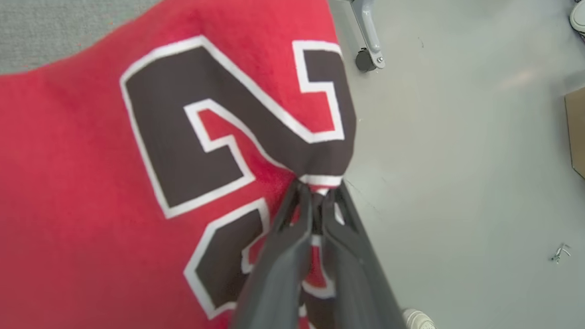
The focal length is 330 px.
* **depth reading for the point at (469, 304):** 32 inches.
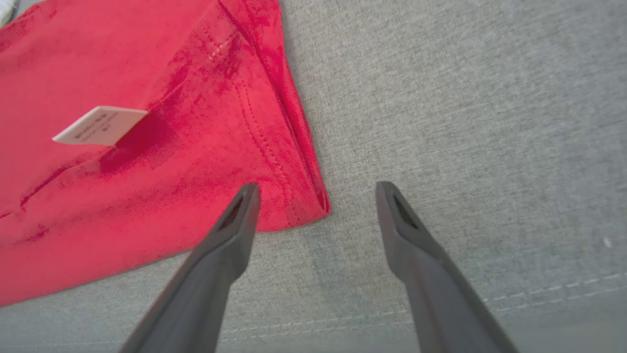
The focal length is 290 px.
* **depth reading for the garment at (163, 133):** 6 inches.
